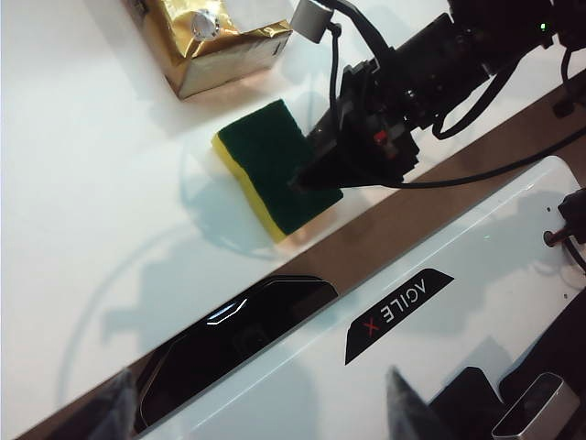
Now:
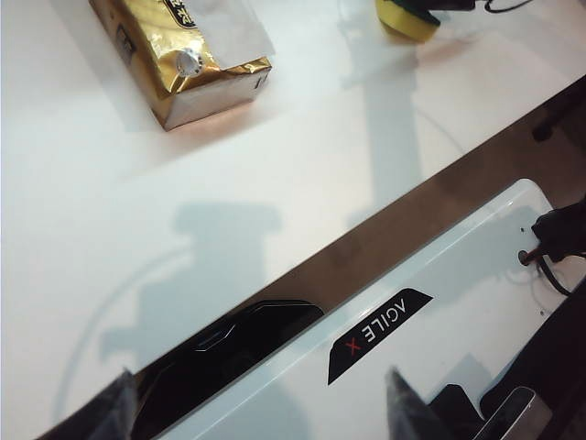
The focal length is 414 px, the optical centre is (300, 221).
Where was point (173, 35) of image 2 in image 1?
out of view
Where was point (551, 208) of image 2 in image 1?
[579, 187]
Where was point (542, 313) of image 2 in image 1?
[566, 295]
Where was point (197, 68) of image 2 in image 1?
[214, 31]
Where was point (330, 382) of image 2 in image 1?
[347, 362]
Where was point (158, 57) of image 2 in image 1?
[172, 18]
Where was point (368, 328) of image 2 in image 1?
[387, 308]
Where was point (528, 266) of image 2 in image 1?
[554, 247]
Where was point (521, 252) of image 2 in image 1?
[546, 233]
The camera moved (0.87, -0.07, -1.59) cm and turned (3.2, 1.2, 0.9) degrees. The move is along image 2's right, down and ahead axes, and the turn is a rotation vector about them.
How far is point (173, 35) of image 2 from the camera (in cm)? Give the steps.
Match in image 1: out of view, so can't triangulate
Estimated depth ≈ 33.2 cm
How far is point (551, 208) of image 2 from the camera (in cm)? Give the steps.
Match in image 1: (579, 187)
Lens distortion: small
With the camera's turn undone = (579, 187) rotated by (-3.2, -1.2, -0.9) degrees = (565, 206)
Parallax in x = 565 - 551 = 14 px
Pixels from centre = 565 - 300 = 265 px
Depth = (focal length · move right - pixels from centre · move ahead) / parallax = (414 · 0.87 - 265 · (-1.59)) / 14 = (360.18 - (-421.35)) / 14 = 781.53 / 14 = 55.8 cm
